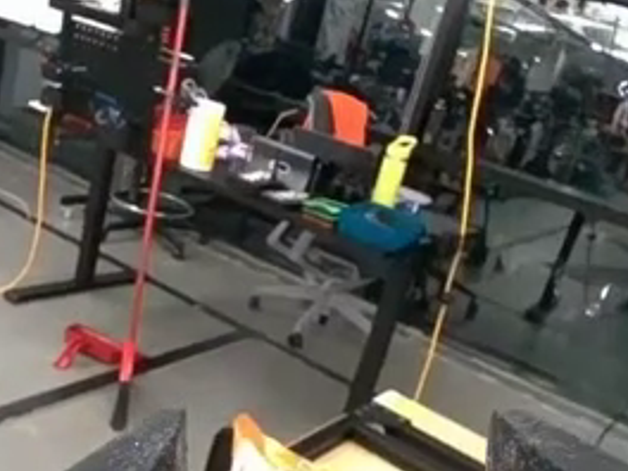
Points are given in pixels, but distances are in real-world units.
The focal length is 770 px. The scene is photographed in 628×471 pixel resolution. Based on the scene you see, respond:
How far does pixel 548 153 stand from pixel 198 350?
1.846 meters

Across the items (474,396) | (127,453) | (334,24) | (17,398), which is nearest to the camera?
(127,453)

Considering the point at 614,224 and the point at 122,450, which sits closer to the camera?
the point at 122,450

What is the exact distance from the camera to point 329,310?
349.8cm

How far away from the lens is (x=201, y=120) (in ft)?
8.112

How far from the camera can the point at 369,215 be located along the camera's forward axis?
2315 mm

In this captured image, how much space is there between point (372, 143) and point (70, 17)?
3.846 feet

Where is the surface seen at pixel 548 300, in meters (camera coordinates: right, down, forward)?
(1.127, 0.324, 3.795)

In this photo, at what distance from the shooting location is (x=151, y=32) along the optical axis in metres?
2.434

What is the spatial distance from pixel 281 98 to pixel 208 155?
147.6 centimetres

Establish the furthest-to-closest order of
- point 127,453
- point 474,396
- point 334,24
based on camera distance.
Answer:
point 334,24 → point 474,396 → point 127,453

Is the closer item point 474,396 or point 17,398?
point 17,398

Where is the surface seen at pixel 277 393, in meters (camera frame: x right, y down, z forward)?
(-0.144, 0.600, 2.871)

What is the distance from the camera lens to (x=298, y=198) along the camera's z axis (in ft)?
7.928

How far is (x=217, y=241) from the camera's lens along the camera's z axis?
4.066 metres

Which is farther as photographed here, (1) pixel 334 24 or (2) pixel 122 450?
(1) pixel 334 24

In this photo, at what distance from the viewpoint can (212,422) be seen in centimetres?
252.1

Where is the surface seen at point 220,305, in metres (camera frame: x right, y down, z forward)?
(-0.437, 0.325, 3.504)

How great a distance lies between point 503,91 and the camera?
3.663 metres

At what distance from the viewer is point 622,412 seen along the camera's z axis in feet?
11.795

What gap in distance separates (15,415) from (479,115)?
2478 mm

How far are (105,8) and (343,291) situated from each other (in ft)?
5.627

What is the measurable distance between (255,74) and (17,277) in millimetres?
1572
